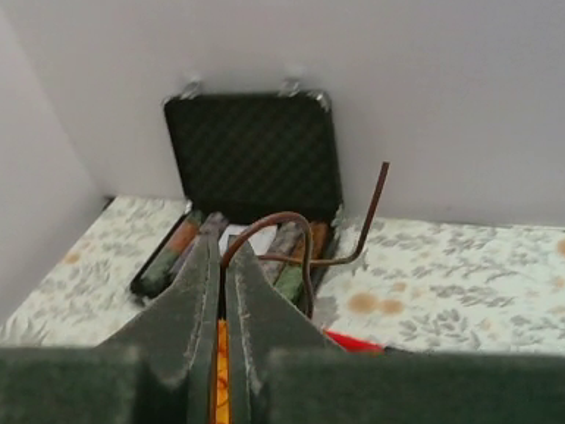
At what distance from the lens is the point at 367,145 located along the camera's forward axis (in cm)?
89.7

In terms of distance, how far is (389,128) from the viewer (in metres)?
0.86

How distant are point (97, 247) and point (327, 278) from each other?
0.47 m

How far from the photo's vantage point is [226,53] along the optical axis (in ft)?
2.90

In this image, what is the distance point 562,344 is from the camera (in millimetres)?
714

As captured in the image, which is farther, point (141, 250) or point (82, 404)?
point (141, 250)

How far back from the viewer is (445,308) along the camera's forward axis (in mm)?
791

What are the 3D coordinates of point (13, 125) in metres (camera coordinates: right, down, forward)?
(-0.504, -0.162, 1.031)

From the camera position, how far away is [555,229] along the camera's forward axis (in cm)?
85.3

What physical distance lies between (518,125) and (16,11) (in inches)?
33.57

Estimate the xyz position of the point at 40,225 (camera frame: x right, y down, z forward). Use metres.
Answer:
(-0.481, 0.027, 1.107)

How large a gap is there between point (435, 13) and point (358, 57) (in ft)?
0.40

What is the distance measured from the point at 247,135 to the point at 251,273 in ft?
2.72

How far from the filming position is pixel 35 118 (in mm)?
1075

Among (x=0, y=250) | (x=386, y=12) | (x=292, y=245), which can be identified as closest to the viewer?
(x=386, y=12)

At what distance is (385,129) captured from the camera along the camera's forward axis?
2.846ft

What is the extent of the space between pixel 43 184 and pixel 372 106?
26.17 inches

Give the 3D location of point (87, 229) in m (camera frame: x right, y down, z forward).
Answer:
(-0.398, 0.036, 1.149)

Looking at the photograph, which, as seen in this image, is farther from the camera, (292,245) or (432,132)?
(292,245)

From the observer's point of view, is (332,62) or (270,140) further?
(270,140)

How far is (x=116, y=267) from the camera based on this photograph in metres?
1.03

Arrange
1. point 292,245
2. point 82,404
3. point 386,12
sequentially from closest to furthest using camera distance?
point 82,404 → point 386,12 → point 292,245

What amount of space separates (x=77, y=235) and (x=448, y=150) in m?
0.77
